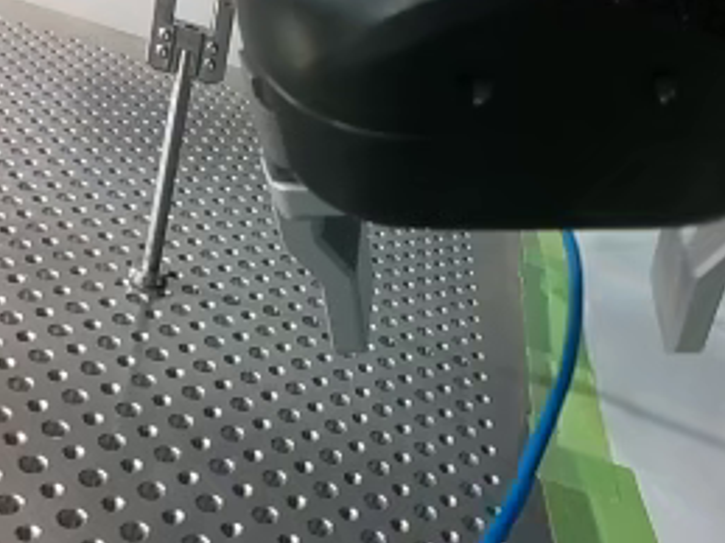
Query: Say whether the clip post at <174, 152> is located less than 170 mm from the camera that shot this.
(A) Yes
(B) No
Result: B
Query: What is the direct line distance between the clip post at <174, 152> and the spot at pixel <496, 426>?
(A) 1265 mm
(B) 193 mm
(C) 361 mm
(D) 676 mm
Result: B
Query: How far does the spot at pixel <141, 494> lie from the point of view of this shot?
(A) 208 mm
(B) 306 mm
Result: B
Query: how much deeper in the frame is the spot at pixel <536, 286> than the spot at pixel <253, 275>
(A) 53 mm
(B) 18 mm
(C) 90 mm
(D) 31 mm
Result: C
Query: what depth is the spot at pixel <496, 426> at
(A) 394 mm
(B) 593 mm
Result: A
Query: Who is nearer to the camera, the spot at pixel <57, 242> or the spot at pixel <51, 102>?
(A) the spot at pixel <51, 102>
(B) the spot at pixel <57, 242>
Result: B
Query: Estimate how far from the lens the spot at pixel <107, 130> is.
(A) 228 mm
(B) 573 mm
(C) 144 mm
(D) 362 mm
Result: B
